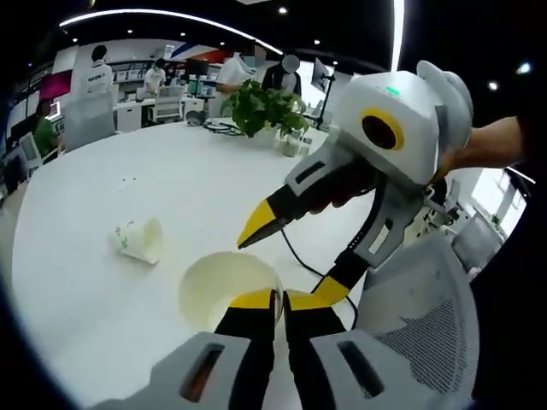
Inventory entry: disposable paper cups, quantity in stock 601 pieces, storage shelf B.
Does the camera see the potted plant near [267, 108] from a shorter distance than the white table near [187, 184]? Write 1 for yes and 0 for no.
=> 0
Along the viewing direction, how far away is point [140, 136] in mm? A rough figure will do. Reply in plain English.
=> In camera coordinates, point [140, 136] has a depth of 658 mm.
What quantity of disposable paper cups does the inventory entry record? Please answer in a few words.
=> 601 pieces
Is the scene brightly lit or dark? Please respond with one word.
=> Bright
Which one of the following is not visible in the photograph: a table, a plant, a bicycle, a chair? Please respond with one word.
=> Bicycle
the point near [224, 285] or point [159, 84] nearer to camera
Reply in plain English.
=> In the comparison between the point near [224, 285] and point [159, 84], the closer to the camera is the point near [224, 285].
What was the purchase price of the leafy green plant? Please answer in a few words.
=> The photo cannot show that.
